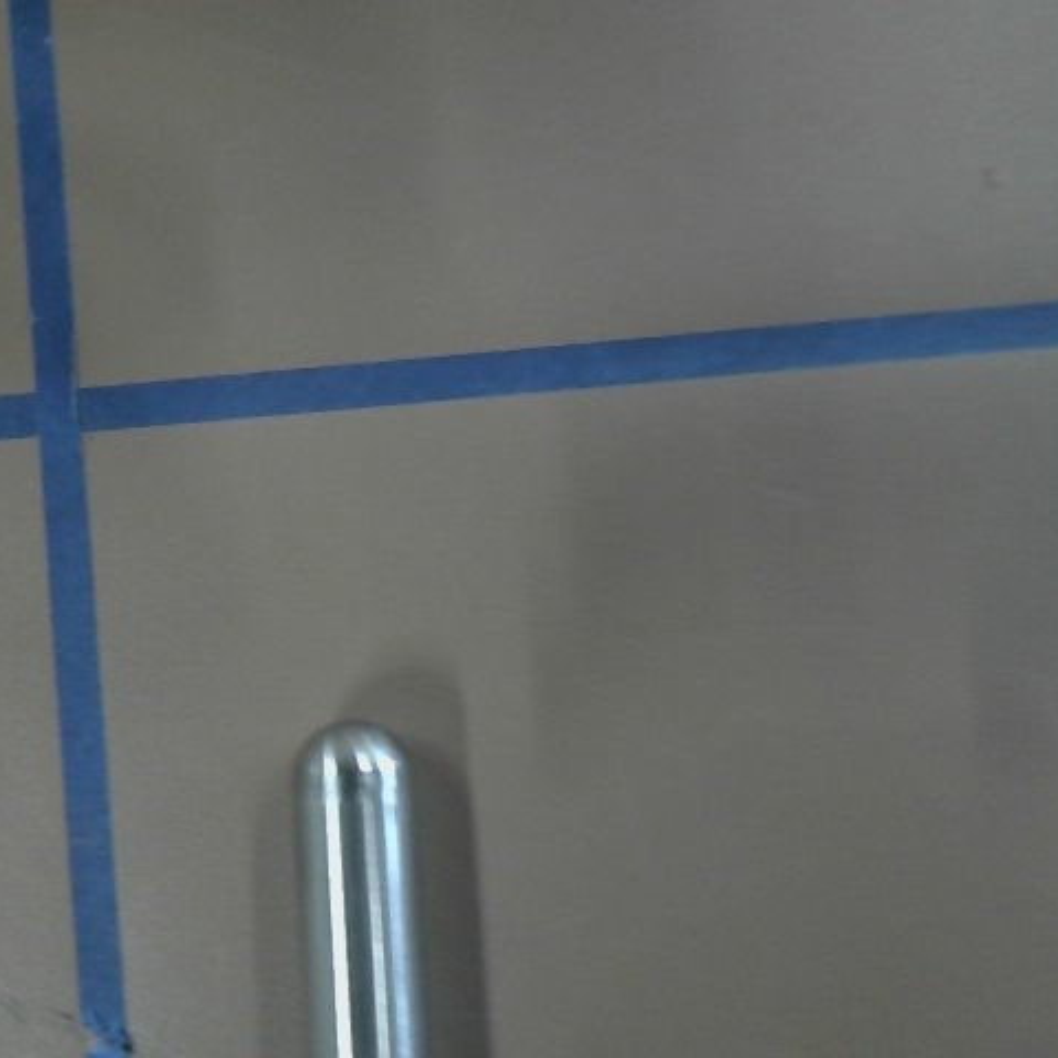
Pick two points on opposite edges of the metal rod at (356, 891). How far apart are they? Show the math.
Actual size: about 2.2 cm
Endpoints: (306, 894), (413, 888)
Size in the image = sqrt((413 - 306)^2 + (894 - 888)^2) = 107 px
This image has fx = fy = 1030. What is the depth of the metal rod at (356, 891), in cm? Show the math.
Distance from the camera = focal length * actual size / size in the image = 1030 * 2.2 / 107 = 21.2 cm
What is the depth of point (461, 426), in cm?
22.1
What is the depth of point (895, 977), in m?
0.211
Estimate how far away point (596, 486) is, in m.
0.219
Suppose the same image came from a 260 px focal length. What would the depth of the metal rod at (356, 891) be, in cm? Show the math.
Distance from the camera = focal length * actual size / size in the image = 260 * 2.2 / 107 = 5.3 cm
